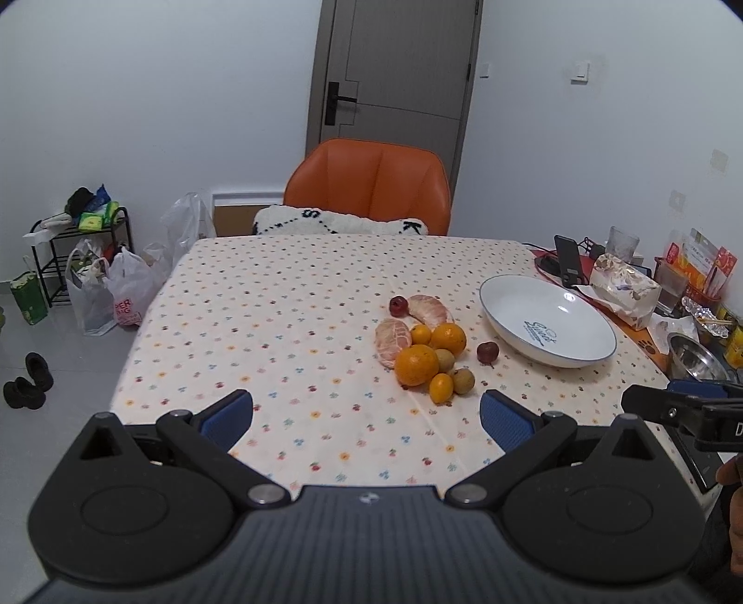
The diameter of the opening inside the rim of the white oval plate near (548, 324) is 7.6in.
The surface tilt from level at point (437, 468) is 0 deg.
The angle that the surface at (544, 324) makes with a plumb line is 86 deg.
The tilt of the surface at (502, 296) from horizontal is 40 deg.
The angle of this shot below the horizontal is 31 deg.
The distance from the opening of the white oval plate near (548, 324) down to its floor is 1.3in.
